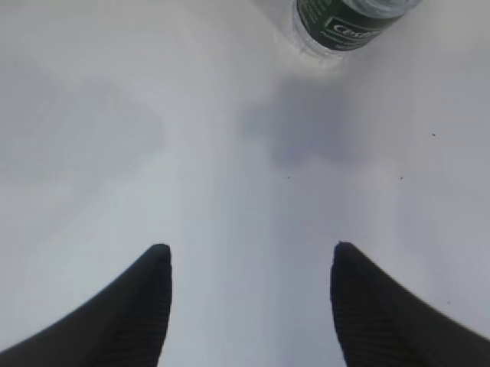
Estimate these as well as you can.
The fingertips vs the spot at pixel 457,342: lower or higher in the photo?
Higher.

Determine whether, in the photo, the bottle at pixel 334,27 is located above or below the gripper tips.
Above.

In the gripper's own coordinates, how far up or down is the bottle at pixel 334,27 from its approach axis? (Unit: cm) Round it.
Up by 7 cm.

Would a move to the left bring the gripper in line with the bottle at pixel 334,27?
No.

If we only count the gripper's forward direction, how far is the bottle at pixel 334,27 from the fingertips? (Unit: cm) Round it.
13 cm.

